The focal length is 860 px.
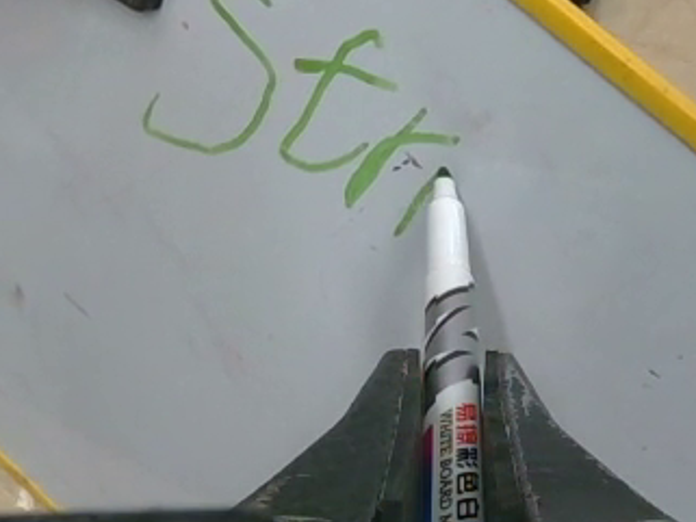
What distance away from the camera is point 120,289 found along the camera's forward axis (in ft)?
0.863

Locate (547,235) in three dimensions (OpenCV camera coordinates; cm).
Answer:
(4.3, -0.6, 18.0)

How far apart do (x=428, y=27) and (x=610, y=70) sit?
4.0cm

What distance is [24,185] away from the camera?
270mm

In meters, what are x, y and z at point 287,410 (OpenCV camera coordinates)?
(-0.016, 0.042, 0.242)

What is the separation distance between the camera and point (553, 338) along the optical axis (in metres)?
0.187

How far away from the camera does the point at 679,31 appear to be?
409 mm

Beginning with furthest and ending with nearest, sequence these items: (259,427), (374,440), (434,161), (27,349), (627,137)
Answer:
(27,349) → (259,427) → (434,161) → (627,137) → (374,440)

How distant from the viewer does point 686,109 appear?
0.156 meters

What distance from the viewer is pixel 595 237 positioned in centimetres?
17.4

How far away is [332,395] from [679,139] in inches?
4.54

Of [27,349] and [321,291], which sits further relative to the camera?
[27,349]

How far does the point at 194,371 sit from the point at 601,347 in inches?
4.96

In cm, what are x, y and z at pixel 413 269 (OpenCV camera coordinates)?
(1.6, 0.2, 20.2)

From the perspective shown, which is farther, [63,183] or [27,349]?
[27,349]

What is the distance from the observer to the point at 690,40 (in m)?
0.408

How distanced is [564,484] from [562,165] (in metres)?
0.096

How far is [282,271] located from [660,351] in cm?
9.8

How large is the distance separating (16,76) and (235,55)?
0.080 m

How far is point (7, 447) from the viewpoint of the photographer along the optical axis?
339 mm

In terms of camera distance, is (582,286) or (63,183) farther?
(63,183)

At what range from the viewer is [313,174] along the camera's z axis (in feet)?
0.685

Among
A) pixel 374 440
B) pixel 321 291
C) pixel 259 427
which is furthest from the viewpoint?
pixel 259 427
